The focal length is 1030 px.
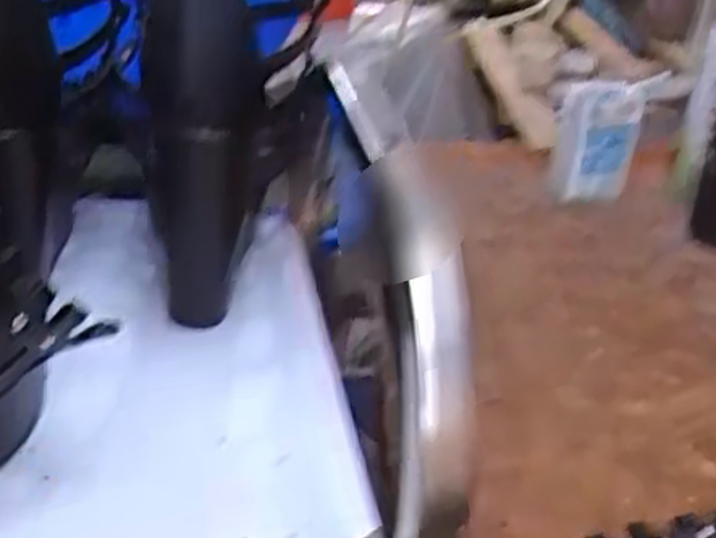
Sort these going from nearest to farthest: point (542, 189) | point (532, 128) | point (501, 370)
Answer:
point (501, 370) < point (542, 189) < point (532, 128)

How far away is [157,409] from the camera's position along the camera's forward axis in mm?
589

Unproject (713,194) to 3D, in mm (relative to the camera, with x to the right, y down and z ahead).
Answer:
(318, -67, 928)

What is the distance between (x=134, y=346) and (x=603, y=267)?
420 mm

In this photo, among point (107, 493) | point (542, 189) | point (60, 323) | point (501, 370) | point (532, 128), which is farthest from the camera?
point (532, 128)

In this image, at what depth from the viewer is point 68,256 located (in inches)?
29.21

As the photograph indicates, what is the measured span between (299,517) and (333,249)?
0.374 m

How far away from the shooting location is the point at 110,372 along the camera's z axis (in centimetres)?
61.3

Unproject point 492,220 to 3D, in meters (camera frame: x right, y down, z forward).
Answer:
(0.116, -0.042, 0.889)

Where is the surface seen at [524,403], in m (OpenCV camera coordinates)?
(0.108, 0.087, 0.674)

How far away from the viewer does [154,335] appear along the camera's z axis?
2.137 ft

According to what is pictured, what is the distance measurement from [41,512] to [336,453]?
5.94 inches

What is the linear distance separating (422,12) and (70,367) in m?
1.161

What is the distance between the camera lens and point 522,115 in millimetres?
1360

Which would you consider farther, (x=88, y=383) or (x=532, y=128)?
(x=532, y=128)

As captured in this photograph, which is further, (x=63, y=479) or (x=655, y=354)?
(x=655, y=354)

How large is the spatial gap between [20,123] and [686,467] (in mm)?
438

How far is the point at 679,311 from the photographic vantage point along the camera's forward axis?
80.2 centimetres

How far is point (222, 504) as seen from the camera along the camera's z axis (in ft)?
1.690

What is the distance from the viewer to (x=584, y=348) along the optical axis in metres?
0.744

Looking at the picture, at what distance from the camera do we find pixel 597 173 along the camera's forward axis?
997 millimetres

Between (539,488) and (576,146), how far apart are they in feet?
1.526
